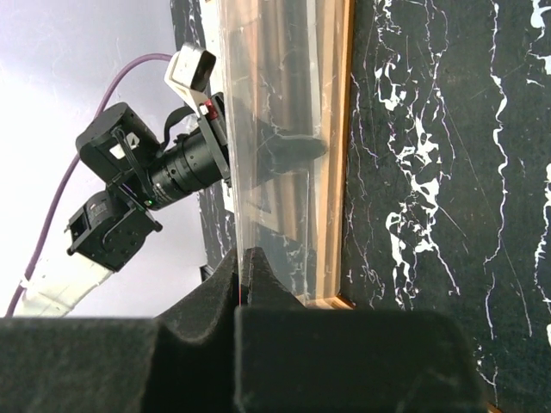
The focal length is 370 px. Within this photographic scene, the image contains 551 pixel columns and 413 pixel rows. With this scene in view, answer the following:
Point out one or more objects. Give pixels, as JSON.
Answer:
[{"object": "sheet", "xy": [277, 130]}]

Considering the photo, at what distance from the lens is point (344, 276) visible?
17.00 inches

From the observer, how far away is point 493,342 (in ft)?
0.946

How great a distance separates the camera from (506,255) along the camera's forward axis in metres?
0.268

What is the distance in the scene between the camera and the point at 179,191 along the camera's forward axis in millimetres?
406

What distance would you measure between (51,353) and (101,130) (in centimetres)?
36.3

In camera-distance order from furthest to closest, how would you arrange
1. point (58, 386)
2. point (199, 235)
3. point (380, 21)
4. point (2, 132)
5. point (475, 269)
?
1. point (199, 235)
2. point (2, 132)
3. point (380, 21)
4. point (475, 269)
5. point (58, 386)

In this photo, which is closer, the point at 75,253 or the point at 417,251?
the point at 417,251

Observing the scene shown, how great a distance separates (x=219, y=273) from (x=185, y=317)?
0.108 feet

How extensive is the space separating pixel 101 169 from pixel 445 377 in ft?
1.281

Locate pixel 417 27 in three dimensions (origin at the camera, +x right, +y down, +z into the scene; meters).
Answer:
(0.110, -0.139, 0.293)

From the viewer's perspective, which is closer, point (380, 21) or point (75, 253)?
point (380, 21)

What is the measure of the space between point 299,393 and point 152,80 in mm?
858

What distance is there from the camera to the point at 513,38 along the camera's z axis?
238mm

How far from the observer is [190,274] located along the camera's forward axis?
90.5 centimetres

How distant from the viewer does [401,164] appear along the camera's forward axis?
33.3 cm

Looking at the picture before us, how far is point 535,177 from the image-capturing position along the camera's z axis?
0.242 meters

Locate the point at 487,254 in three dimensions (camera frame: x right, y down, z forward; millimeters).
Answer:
(157, 36, 280)
